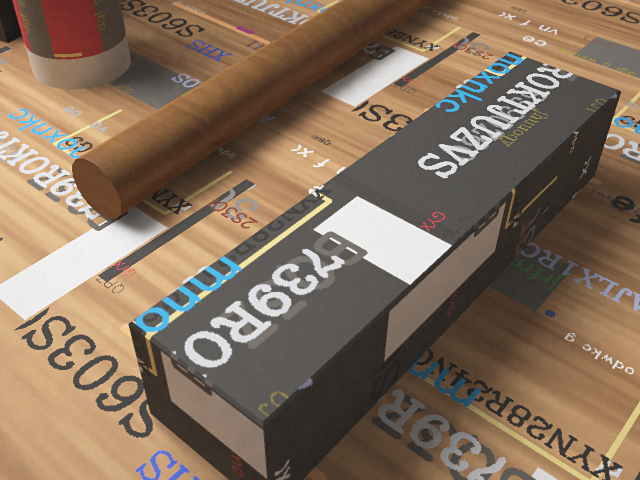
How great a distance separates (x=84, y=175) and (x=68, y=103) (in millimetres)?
83

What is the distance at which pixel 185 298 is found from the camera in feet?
0.606

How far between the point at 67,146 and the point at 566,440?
0.219 metres

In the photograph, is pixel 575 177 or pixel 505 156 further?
pixel 575 177

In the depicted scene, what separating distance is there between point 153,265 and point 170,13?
0.197 m

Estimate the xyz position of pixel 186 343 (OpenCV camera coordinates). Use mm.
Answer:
(-32, 24, 174)

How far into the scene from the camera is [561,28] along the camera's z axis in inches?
15.16

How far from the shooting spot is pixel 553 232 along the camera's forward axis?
0.264 metres

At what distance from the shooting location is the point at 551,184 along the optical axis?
0.809ft

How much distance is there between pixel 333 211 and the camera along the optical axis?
0.691 ft

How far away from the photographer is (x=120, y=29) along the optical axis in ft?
1.102

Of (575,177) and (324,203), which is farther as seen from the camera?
(575,177)

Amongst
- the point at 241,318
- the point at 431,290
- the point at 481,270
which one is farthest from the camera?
the point at 481,270

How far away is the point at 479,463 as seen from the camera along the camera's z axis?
19.4 centimetres

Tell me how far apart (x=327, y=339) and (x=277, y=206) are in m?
0.106

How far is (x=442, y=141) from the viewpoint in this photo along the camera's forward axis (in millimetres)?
238

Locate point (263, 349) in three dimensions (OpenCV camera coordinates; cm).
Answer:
(-1.3, 2.6, 17.3)
